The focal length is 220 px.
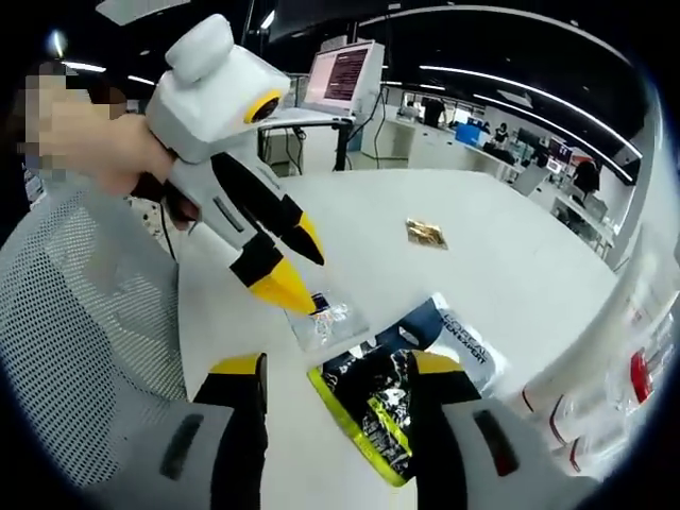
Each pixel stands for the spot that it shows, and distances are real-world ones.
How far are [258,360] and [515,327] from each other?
0.275m

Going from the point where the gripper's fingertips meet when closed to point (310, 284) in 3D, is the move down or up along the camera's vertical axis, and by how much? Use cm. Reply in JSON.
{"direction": "up", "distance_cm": 2.5}

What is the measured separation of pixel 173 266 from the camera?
0.760ft

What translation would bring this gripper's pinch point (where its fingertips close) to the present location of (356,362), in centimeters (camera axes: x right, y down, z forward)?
(0.4, 3.1, 3.8)

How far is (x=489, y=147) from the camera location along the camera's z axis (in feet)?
6.263

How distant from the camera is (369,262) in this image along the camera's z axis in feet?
0.889

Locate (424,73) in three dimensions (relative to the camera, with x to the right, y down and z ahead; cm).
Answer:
(198.7, -413.4, 355.7)

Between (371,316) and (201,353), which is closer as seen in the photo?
(201,353)

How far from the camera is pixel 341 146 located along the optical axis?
2.386 ft

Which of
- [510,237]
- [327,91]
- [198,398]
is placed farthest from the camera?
[327,91]

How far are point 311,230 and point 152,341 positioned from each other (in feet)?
0.615

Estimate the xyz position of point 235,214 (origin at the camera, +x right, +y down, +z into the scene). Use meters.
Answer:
(-0.062, -0.025, 0.125)

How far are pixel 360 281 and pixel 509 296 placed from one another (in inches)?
8.34

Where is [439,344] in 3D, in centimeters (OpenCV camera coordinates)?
(9.3, 8.1, 17.8)

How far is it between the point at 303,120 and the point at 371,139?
10.763 ft

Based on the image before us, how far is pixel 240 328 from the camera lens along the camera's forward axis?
183 millimetres

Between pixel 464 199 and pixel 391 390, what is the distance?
0.523 meters

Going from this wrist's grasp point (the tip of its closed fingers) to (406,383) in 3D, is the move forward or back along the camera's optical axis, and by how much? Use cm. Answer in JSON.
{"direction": "forward", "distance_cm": 2.3}

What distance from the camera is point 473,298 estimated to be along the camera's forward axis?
0.768 ft

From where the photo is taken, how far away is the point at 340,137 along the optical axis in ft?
2.316

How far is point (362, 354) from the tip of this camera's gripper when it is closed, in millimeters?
53

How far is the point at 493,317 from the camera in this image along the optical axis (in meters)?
0.210

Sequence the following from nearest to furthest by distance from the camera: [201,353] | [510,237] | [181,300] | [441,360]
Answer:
[441,360] < [201,353] < [181,300] < [510,237]

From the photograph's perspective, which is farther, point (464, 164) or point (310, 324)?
point (464, 164)

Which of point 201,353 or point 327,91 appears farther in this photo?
point 327,91

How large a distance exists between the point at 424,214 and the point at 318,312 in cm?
29.5

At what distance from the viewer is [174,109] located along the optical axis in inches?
2.90
